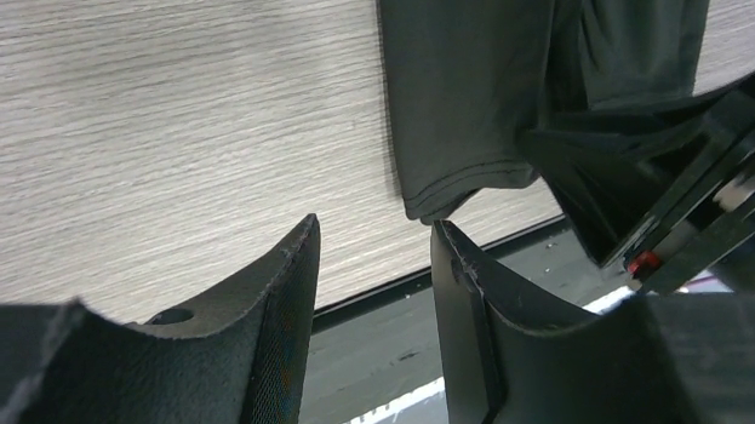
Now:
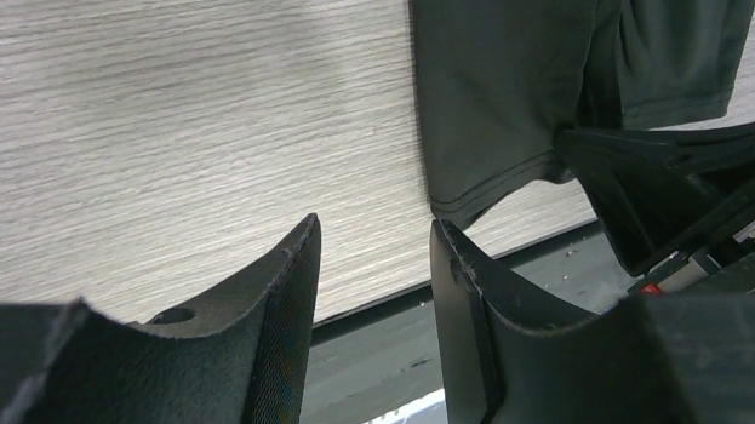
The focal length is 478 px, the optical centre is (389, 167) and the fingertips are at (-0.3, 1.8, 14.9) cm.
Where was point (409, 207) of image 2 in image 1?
[390, 200]
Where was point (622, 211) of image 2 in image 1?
[583, 202]
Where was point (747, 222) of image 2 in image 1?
[696, 199]
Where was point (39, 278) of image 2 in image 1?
[37, 268]
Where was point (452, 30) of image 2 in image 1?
[421, 29]
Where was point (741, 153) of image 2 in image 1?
[681, 135]
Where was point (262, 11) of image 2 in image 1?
[244, 12]
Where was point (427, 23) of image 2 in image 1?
[392, 22]
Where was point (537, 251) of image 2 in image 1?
[519, 243]
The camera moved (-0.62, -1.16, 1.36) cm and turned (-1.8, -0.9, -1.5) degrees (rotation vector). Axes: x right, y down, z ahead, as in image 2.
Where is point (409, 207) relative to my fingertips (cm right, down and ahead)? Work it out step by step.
Match in image 1: (390, 200)
Lens distortion: small
With the camera's turn undone = (390, 200) rotated by (1.8, 0.9, 1.5) degrees = (397, 185)
Disparity in y = 185 - 207 = -22 px
Pixels from centre = 185 - 167 = 18 px
Depth = (focal length * move down - pixels from centre * move ahead) / disparity = (478 * (-1.16) - 18 * 1.36) / (-22) = (-554.48 - 24.48) / (-22) = -578.96 / (-22) = 26.3 cm
Right of the camera = (x - centre x) * depth / focal length = (409 - 389) * 26.3 / 478 = 1.1 cm
Down from the camera = (y - centre y) * depth / focal length = (207 - 167) * 26.3 / 478 = 2.2 cm
From the fingertips = (right, down, depth) - fingertips = (1.1, 2.2, 26.3) - (-0.3, 1.8, 14.9) = (1.4, 0.4, 11.4) cm
Between the fingers? no
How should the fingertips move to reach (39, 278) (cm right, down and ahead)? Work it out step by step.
Match in image 1: (37, 268)
Lens distortion: small
With the camera's turn undone = (37, 268) rotated by (1.8, 0.9, 1.5) degrees = (48, 242)
Disparity in y = 242 - 278 = -36 px
Pixels from centre = 242 - 167 = 75 px
Depth = (focal length * move down - pixels from centre * move ahead) / disparity = (478 * (-1.16) - 75 * 1.36) / (-36) = (-554.48 - 102) / (-36) = -656.48 / (-36) = 18.2 cm
Right of the camera ~ -13.5 cm
Down from the camera ~ 4.3 cm
From the fingertips = (right, down, depth) - fingertips = (-13.5, 4.3, 18.2) - (-0.3, 1.8, 14.9) = (-13.2, 2.5, 3.3) cm
Between the fingers? no
